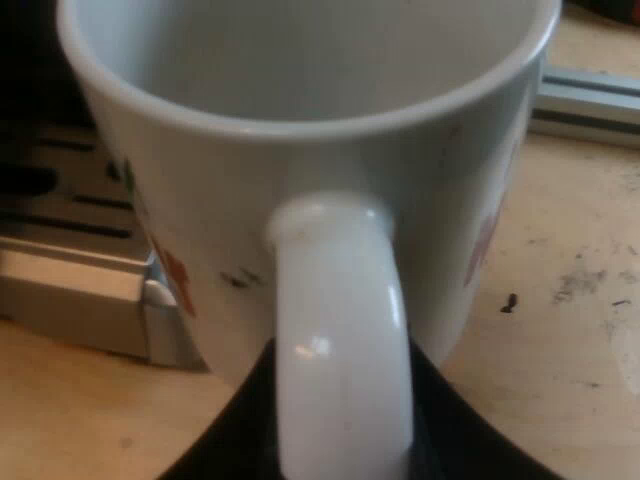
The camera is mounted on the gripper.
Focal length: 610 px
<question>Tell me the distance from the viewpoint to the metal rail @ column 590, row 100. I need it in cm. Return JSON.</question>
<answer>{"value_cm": 37.5}</answer>
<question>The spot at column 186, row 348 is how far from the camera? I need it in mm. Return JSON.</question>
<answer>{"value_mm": 263}</answer>
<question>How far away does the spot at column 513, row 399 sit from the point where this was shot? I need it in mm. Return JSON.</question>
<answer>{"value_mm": 284}</answer>
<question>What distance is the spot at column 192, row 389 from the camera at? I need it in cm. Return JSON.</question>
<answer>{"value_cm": 28.9}</answer>
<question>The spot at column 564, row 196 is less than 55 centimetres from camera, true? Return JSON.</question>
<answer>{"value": true}</answer>
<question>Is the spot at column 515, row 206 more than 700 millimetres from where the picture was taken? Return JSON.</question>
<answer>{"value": false}</answer>
